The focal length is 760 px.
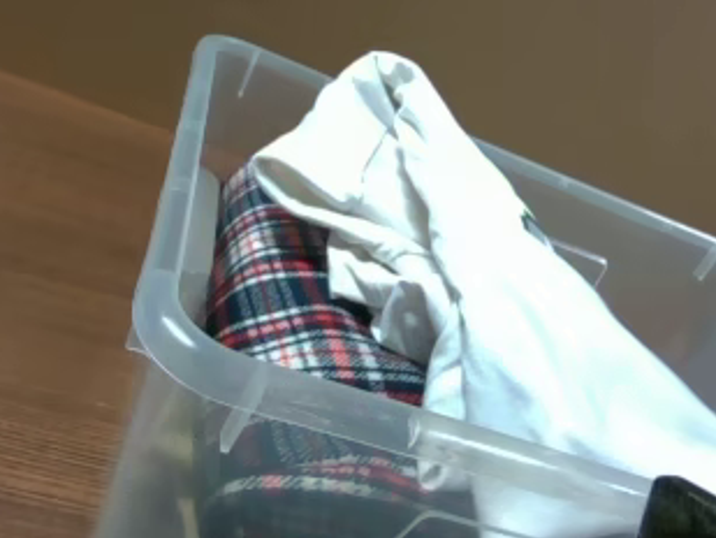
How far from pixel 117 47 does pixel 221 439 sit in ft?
1.455

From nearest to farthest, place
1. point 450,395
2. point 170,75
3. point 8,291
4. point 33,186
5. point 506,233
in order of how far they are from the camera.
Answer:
point 450,395
point 506,233
point 8,291
point 33,186
point 170,75

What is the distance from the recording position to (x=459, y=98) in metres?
0.622

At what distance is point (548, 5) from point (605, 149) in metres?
0.145

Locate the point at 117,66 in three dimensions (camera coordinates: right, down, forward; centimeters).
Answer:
(-18.6, -15.6, 56.0)

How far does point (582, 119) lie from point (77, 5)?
0.417m

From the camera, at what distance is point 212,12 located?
0.550 meters

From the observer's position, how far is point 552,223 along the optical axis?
477 millimetres

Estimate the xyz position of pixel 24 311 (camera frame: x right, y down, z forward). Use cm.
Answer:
(-16.3, 2.1, 35.2)

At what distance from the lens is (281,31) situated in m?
0.566

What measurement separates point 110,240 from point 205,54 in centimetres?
13.8

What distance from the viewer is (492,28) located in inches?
23.32

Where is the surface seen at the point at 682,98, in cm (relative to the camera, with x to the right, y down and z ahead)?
(26.9, -14.3, 65.3)

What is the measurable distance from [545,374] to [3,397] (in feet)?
0.713

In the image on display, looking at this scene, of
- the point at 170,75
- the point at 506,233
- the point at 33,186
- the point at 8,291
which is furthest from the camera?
the point at 170,75

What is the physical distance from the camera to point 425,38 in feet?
1.926

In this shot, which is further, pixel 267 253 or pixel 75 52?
pixel 75 52

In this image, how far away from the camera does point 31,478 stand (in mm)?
280

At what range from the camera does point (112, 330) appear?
0.372 m

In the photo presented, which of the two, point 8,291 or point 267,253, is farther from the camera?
point 8,291

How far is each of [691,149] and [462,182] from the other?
0.460m

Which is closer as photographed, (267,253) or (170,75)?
(267,253)

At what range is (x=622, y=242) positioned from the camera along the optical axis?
0.490 meters
